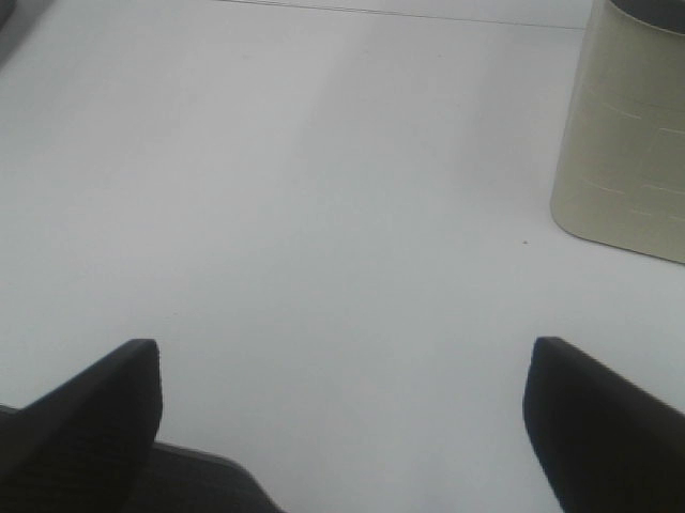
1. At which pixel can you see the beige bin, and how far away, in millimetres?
column 626, row 139, 362 mm
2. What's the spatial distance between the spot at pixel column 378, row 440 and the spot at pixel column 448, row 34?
499 mm or so.
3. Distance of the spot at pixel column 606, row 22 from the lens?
Its depth is about 320 mm.
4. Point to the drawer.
The camera can't see the drawer from here.
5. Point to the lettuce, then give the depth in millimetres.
I'd need a view that shows the lettuce, and this one doesn't.
